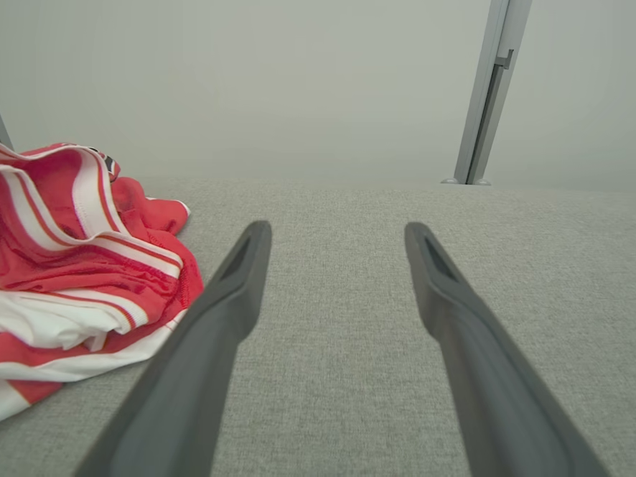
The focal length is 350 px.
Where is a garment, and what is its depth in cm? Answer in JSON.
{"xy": [28, 261], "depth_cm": 21.4}
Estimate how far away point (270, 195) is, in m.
0.405
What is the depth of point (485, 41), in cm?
63.1
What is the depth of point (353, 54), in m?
0.648
